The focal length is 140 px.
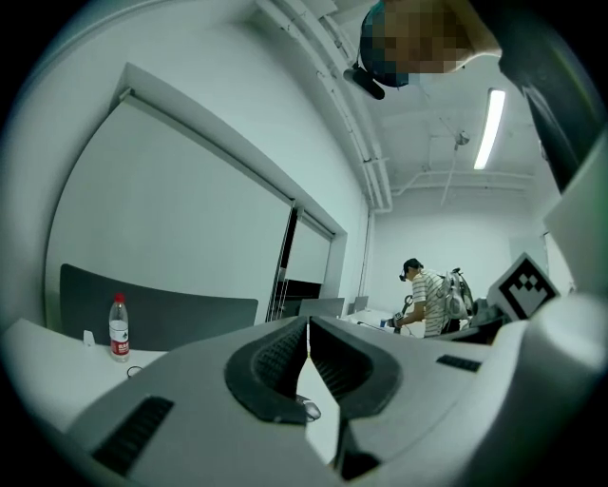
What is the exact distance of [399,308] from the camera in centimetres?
207.0

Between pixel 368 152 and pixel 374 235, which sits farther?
pixel 374 235

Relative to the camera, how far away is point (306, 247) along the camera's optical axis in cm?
135.0

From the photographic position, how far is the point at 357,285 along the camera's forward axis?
7.190ft

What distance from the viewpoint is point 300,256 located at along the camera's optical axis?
128.9cm

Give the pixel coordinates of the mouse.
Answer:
[309, 411]

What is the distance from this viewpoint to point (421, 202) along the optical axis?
2.35 meters

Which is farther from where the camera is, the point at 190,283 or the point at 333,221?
the point at 333,221

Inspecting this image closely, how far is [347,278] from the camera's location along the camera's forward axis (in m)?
1.69

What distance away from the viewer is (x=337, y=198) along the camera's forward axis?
145.4 cm

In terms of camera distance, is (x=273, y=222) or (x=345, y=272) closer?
(x=273, y=222)

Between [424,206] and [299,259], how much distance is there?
2.75m

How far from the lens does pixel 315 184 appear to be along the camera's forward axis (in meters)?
1.12

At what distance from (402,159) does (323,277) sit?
2589 millimetres

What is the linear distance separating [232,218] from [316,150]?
3.089 feet

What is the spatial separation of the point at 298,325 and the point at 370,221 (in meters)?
2.84

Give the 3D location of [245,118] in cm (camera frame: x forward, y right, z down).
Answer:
(59.1, -31.7, -67.1)

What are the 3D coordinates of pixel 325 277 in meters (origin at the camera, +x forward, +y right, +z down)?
(1.635, 0.242, 0.399)
